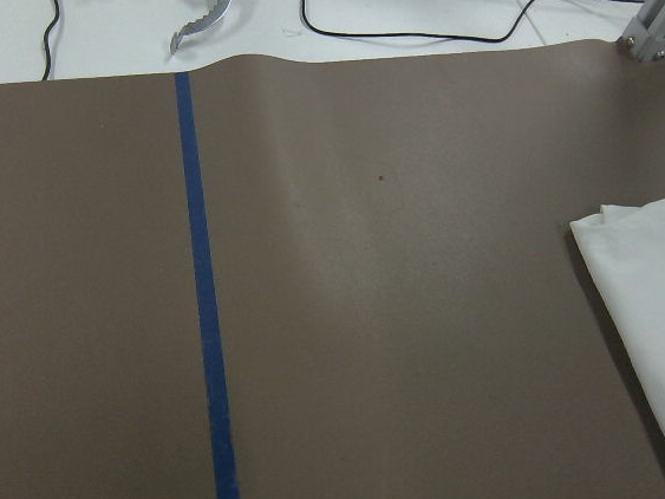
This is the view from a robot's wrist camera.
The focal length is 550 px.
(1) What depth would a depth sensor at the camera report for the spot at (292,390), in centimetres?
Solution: Around 28.4 centimeters
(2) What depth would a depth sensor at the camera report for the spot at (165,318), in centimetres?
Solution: Around 29.9 centimeters
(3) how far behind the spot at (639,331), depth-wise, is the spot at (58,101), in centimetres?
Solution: Around 5.4 centimeters
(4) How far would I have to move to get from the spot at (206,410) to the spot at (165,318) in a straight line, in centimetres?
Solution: Around 5.6 centimeters
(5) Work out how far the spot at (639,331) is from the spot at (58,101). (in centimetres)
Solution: Around 39.7 centimeters
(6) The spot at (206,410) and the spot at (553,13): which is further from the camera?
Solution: The spot at (553,13)
